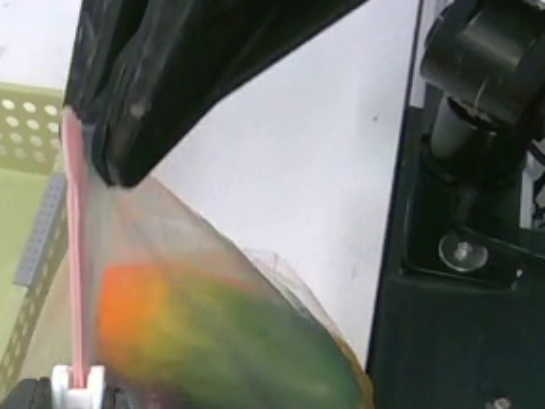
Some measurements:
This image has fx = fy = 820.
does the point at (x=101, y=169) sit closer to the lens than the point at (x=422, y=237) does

yes

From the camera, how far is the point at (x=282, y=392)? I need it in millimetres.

Roughly 209 mm from the viewpoint.

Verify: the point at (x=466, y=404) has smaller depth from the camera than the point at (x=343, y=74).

yes

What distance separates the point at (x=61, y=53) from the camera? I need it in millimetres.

The depth is 656 mm.

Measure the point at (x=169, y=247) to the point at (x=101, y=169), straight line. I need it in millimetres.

Estimated: 33 mm.

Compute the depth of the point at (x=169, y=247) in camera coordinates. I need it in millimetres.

It's roughly 189 mm from the lens.

